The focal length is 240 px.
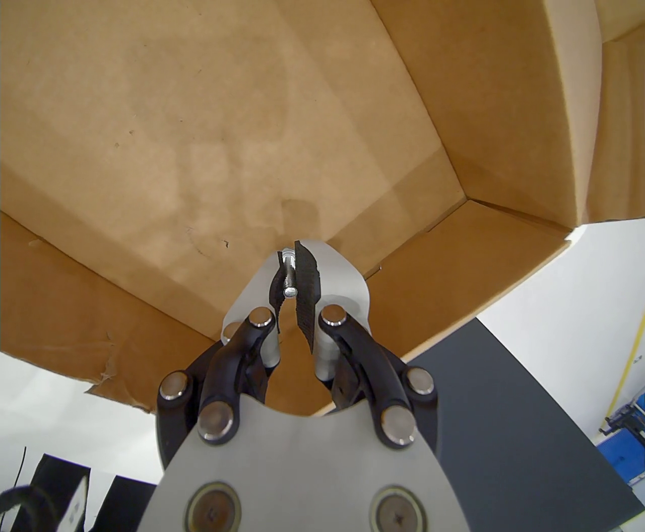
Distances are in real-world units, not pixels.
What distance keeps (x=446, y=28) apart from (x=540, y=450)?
2.659ft

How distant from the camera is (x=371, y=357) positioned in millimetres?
73

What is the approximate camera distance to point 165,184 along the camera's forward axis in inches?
4.89

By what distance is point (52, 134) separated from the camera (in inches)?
4.13

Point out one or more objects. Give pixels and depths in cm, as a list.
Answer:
- small silver bolt (288,277): 12.5 cm

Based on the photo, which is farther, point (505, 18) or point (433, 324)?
point (433, 324)

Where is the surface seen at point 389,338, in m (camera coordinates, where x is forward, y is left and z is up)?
(0.132, -0.045, -0.045)

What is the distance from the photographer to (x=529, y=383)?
1.885 feet

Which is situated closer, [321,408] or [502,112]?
[502,112]

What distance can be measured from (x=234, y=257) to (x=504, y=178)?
0.503ft

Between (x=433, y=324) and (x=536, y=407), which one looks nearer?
(x=433, y=324)

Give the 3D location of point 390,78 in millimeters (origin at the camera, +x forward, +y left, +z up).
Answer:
(114, -41, 88)

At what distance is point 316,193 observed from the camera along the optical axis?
0.453 feet

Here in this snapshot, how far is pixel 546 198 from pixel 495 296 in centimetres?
5.0

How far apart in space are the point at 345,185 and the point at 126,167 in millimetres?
112

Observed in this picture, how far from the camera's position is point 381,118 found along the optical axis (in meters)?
0.123

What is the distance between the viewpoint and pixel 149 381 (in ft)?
0.425

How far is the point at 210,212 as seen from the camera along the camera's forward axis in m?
0.135
